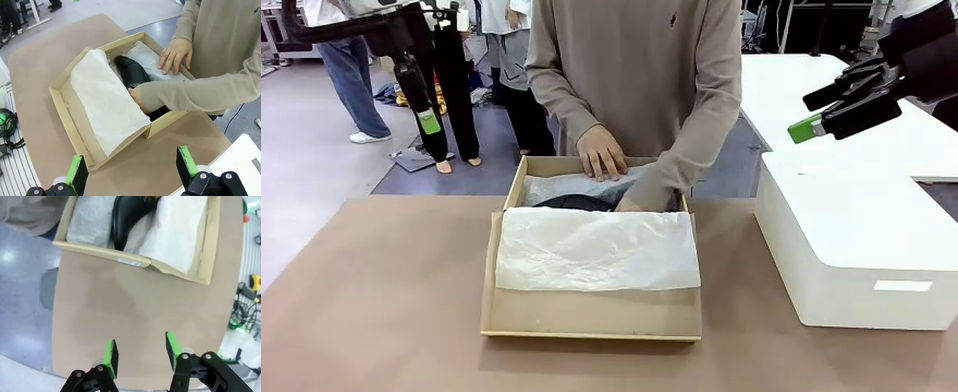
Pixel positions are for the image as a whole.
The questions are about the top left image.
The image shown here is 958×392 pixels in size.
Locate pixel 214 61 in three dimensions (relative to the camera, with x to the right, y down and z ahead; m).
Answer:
(0.264, -0.115, 0.491)

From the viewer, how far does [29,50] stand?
830 millimetres

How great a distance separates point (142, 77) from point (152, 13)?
1977 millimetres

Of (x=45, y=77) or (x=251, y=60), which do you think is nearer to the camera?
(x=251, y=60)

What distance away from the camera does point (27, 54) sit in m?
0.810

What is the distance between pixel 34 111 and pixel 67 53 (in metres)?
0.307

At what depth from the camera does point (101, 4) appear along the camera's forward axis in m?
2.407

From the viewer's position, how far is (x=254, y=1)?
29.6 cm

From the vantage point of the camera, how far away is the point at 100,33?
0.800 metres

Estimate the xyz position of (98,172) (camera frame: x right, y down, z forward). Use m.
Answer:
(-0.093, 0.218, 0.469)

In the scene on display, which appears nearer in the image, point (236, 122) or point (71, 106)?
point (71, 106)

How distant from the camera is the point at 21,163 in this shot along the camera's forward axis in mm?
562

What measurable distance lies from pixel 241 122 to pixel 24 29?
304.2 centimetres

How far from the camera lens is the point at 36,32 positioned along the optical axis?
2.123 metres

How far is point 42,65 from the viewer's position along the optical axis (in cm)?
73.5

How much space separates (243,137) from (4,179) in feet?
2.806

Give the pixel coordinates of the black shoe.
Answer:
(130, 68)
